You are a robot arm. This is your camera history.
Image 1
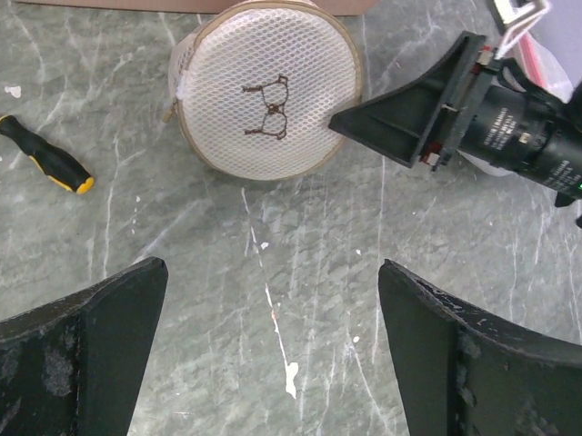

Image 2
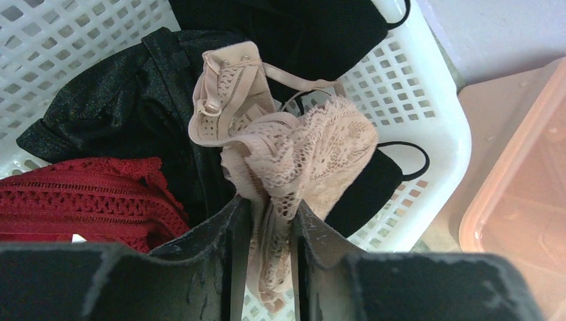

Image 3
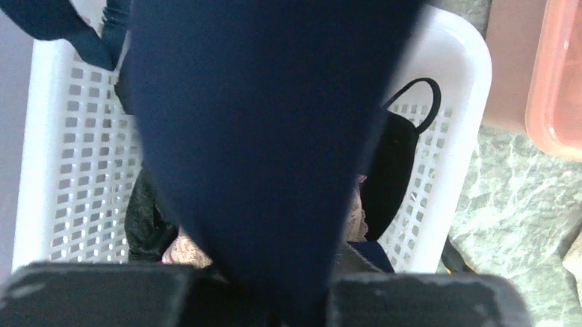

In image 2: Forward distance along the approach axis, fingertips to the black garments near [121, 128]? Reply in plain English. Looks like 45 mm.
